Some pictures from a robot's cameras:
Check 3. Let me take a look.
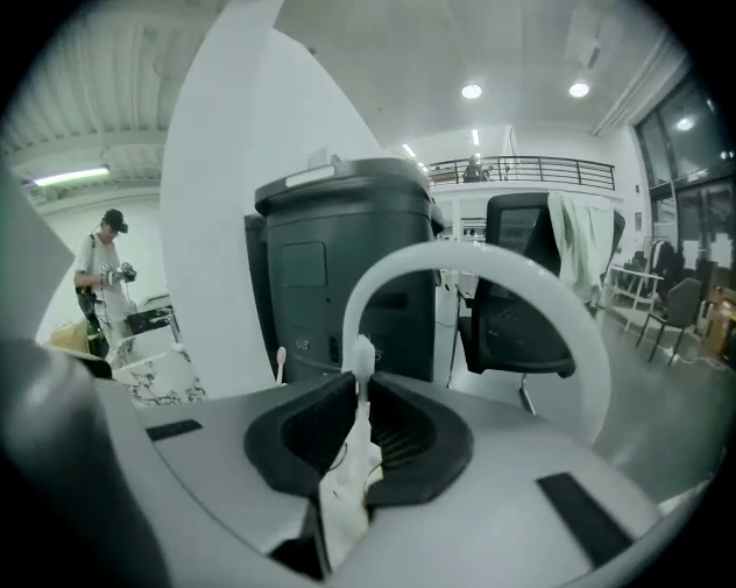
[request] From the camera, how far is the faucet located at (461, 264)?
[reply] Its depth is about 102 mm.
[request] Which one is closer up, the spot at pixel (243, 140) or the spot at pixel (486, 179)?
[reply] The spot at pixel (243, 140) sits closer.
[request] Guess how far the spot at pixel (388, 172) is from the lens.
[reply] 325 mm or so.
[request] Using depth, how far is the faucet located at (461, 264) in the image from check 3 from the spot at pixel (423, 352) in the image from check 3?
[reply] About 434 mm.
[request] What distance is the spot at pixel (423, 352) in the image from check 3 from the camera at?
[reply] About 482 mm.
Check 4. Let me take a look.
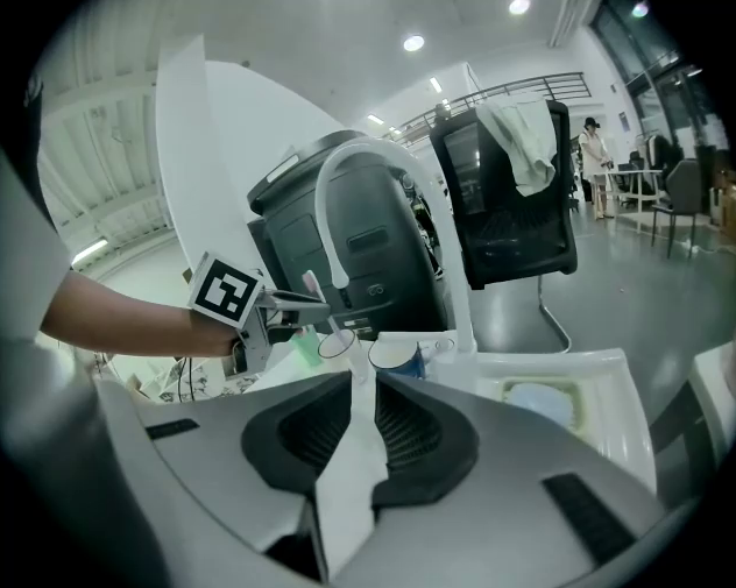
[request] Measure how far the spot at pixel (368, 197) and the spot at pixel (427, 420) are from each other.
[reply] Approximately 536 mm.
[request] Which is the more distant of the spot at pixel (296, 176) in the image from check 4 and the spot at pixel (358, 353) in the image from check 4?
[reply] the spot at pixel (296, 176) in the image from check 4
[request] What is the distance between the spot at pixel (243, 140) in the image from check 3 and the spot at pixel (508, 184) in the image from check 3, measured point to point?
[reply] It's about 5453 mm.
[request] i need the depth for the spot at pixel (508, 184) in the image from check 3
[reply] I'd estimate 3328 mm.
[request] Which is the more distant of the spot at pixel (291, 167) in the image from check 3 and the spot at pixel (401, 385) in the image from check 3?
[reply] The spot at pixel (291, 167) in the image from check 3, by depth.
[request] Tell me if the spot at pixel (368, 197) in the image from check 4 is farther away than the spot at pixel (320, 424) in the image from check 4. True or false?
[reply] true
